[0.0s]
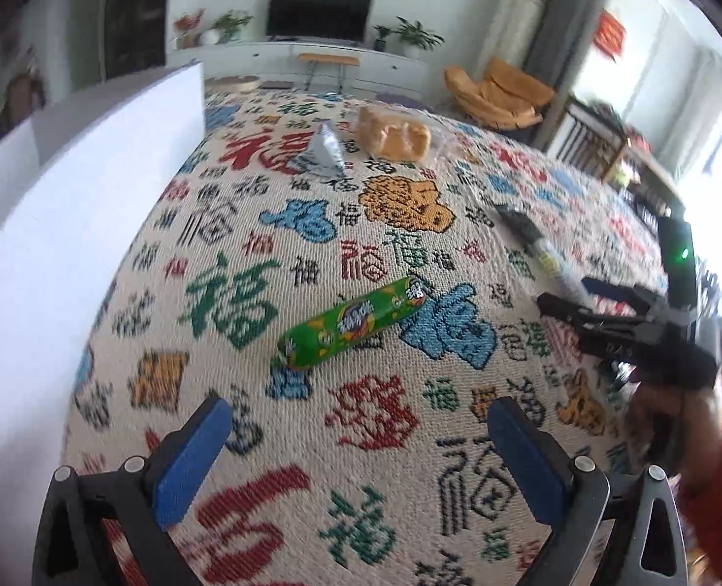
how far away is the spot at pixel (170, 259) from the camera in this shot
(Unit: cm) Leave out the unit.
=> 18.3
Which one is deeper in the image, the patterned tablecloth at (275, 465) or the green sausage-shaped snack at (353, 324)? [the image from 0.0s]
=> green sausage-shaped snack
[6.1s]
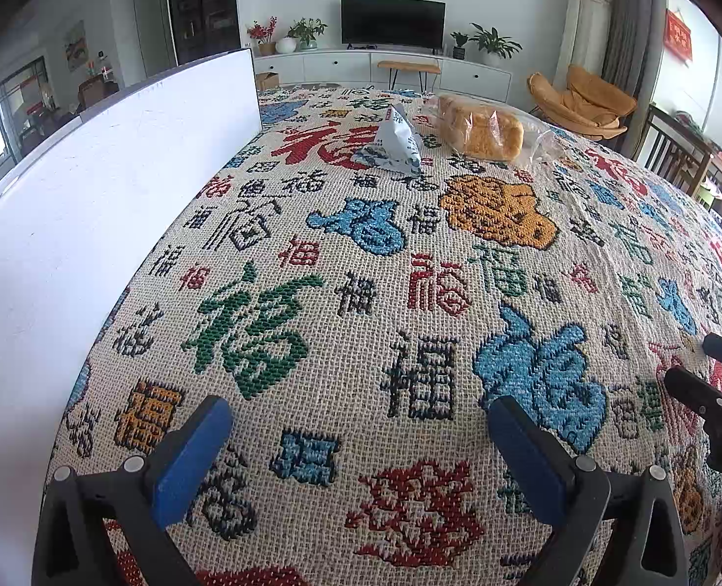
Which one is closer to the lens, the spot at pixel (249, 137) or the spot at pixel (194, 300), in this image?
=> spot at pixel (194, 300)
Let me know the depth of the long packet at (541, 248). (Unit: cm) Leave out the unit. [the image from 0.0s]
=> 25.7
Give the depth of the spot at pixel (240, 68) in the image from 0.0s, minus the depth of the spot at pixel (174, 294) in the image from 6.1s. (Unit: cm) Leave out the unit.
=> 177.6
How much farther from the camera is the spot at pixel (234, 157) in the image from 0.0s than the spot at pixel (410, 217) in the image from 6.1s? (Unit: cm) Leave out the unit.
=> 9.0
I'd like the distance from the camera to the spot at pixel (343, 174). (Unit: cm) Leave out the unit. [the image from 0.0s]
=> 27.1
